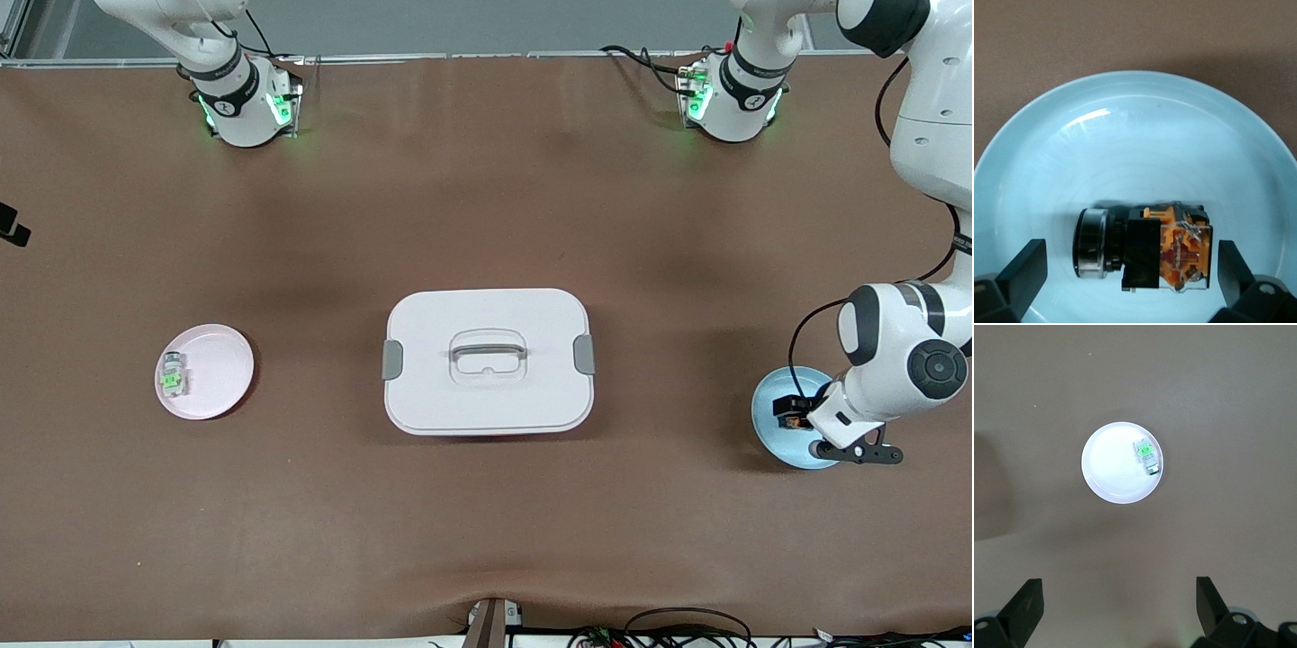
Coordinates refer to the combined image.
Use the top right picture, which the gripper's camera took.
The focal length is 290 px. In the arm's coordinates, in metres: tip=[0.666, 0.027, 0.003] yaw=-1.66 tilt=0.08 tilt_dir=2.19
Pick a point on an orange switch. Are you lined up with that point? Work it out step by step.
Orange switch: at (1146, 248)
Going straight down, the gripper lands at: (1132, 255)
Offset right in the picture ≈ 0.010 m
Offset up in the picture ≈ 0.018 m
Picture right, in the arm's axes = (cos(yaw), sin(yaw)) = (cos(-1.66), sin(-1.66)) = (-0.089, -0.996)
Picture up, in the arm's axes = (-sin(yaw), cos(yaw)) = (0.996, -0.089)
Move = offset right × picture right + offset up × picture up = 0.010 × (-0.089, -0.996) + 0.018 × (0.996, -0.089) = (0.017, -0.012) m
Target = tip + move = (0.666, 0.027) + (0.017, -0.012) = (0.683, 0.015) m
Distance to move = √(0.017² + (-0.012)²) = 0.021 m
Lined up (within 0.02 m)? 0.021 ≥ 0.02, so no
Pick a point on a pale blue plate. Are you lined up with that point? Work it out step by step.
Pale blue plate: at (1012, 180)
Going straight down, the gripper lands at: (1132, 255)
Offset right in the picture ≈ -0.062 m
Offset up in the picture ≈ 0.047 m
Picture right, in the arm's axes = (cos(yaw), sin(yaw)) = (cos(-1.66), sin(-1.66)) = (-0.089, -0.996)
Picture up, in the arm's axes = (-sin(yaw), cos(yaw)) = (0.996, -0.089)
Move = offset right × picture right + offset up × picture up = -0.062 × (-0.089, -0.996) + 0.047 × (0.996, -0.089) = (0.052, 0.058) m
Target = tip + move = (0.666, 0.027) + (0.052, 0.058) = (0.718, 0.085) m
Distance to move = √(0.052² + 0.058²) = 0.078 m
Lined up (within 0.02 m)? 0.078 ≥ 0.02, so no
